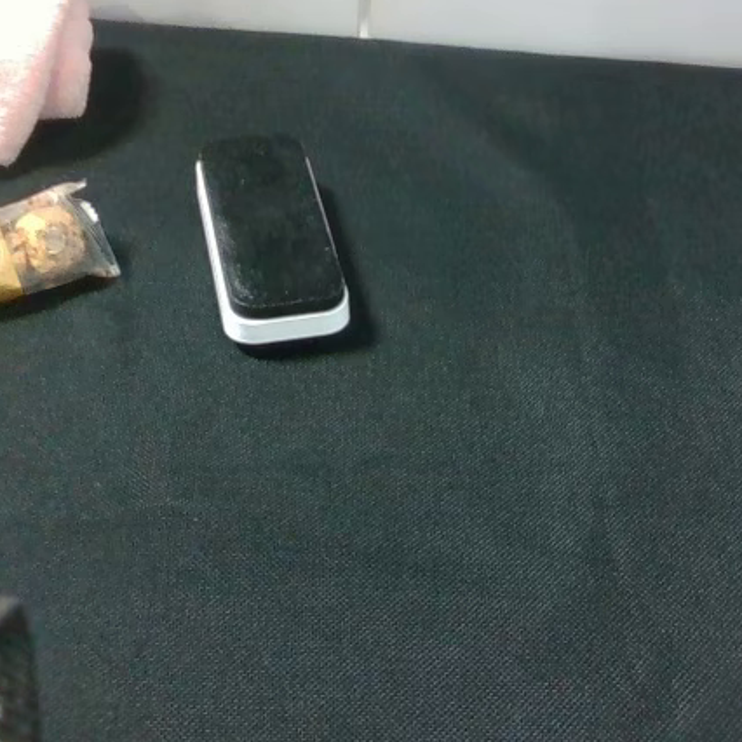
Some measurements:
| gripper tip distance to the eraser at pixel x=270, y=237 | 40.3 centimetres. |
